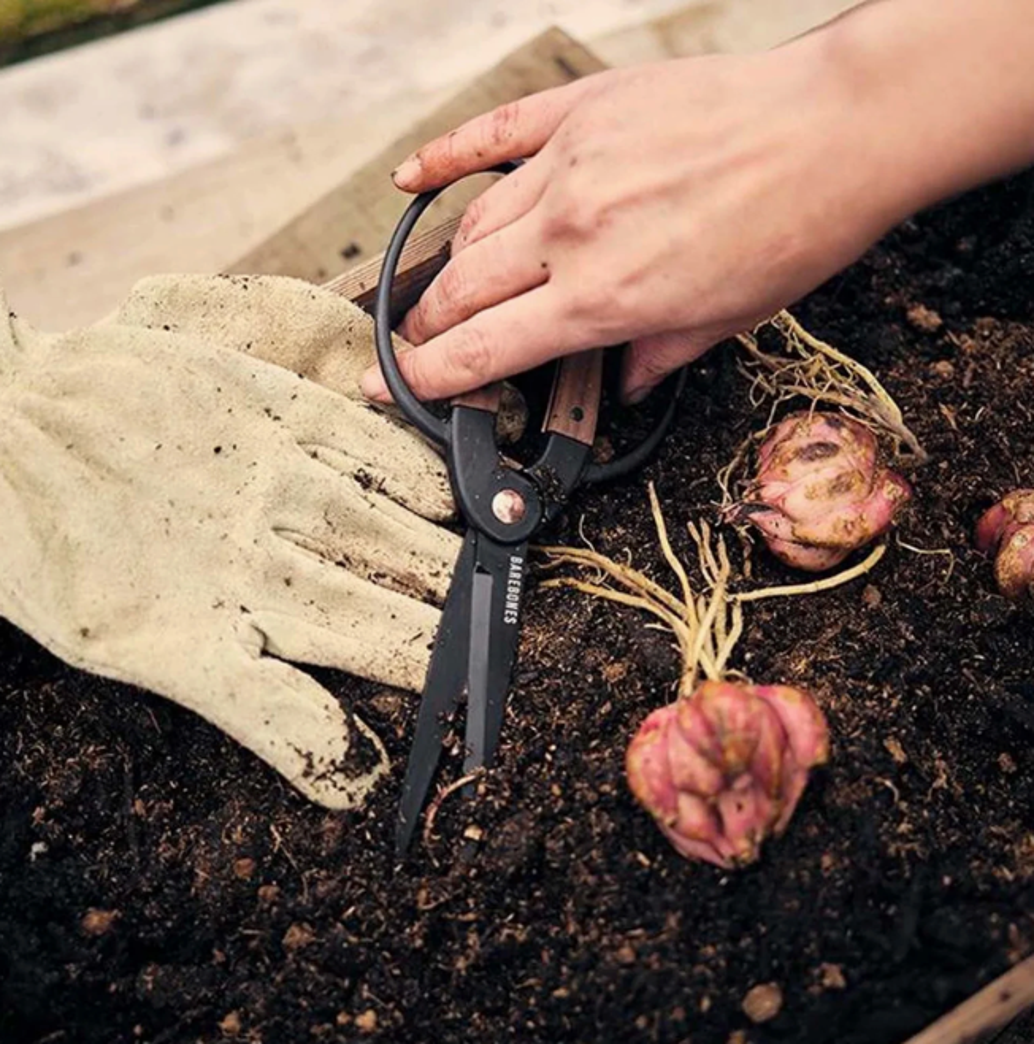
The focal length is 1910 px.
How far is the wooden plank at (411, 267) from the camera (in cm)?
60.7
